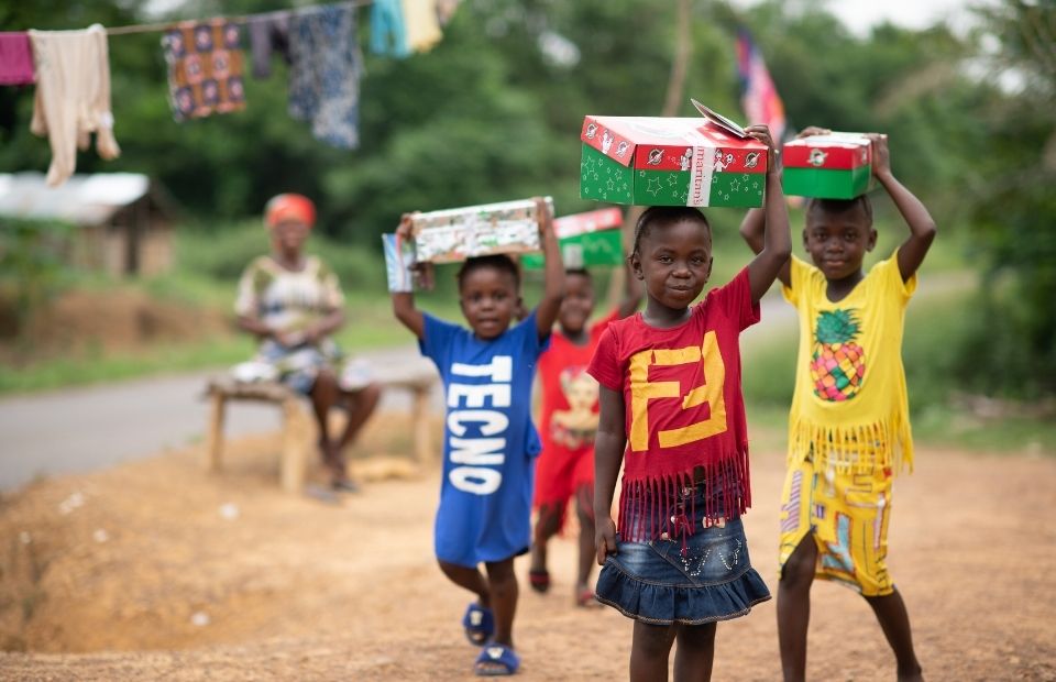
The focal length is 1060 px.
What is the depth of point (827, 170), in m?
3.598
